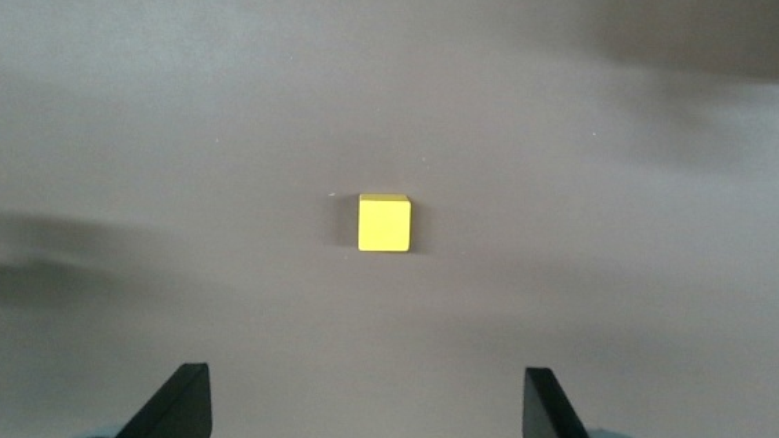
Prompt: Can you tell how far the small bright yellow cube at [383, 212] is from the camera?
Response: The small bright yellow cube at [383, 212] sits about 519 mm away.

